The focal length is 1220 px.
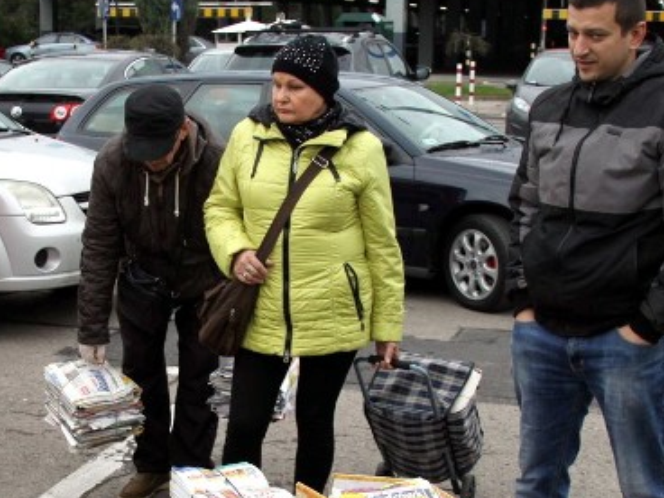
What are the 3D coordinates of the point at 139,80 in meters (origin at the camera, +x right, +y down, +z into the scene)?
(-1.55, -1.35, 9.87)

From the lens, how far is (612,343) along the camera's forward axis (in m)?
3.51

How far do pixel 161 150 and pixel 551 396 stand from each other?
67.9 inches

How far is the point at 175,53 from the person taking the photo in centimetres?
3361

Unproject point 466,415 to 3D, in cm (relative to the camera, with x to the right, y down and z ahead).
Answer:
(53, 66, 480)

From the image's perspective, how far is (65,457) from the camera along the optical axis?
18.4 ft

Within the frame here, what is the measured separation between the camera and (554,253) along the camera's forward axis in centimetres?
356

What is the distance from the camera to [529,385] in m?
3.76

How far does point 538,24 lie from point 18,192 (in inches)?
1851

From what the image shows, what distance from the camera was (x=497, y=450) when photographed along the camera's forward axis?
585 centimetres

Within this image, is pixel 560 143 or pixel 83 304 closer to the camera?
pixel 560 143

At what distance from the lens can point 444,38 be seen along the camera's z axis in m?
50.0

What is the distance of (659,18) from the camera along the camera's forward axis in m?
39.2

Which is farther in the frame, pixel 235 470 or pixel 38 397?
pixel 38 397

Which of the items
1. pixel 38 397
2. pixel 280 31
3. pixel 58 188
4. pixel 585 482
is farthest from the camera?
pixel 280 31

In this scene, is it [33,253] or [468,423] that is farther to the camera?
[33,253]

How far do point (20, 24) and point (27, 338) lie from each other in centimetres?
4886

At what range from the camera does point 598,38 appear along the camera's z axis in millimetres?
3457

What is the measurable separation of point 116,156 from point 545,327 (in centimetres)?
194

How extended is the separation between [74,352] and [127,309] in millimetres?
2662

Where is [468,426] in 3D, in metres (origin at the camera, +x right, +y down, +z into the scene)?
(0.53, 0.70, 4.80)

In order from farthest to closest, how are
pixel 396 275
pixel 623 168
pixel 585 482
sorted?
pixel 585 482 → pixel 396 275 → pixel 623 168

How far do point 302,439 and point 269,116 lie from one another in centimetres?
118
